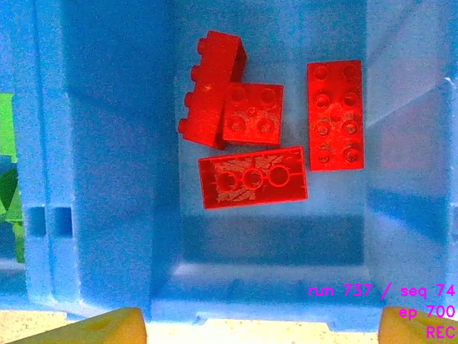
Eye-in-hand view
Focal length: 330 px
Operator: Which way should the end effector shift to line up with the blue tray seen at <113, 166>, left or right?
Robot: left
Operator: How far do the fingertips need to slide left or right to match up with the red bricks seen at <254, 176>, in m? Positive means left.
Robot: 0.004
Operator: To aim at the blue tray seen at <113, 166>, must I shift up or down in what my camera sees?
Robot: up
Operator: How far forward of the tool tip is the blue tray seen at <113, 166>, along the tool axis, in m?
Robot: 0.066
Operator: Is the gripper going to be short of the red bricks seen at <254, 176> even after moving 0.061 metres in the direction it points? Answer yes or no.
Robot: Yes.
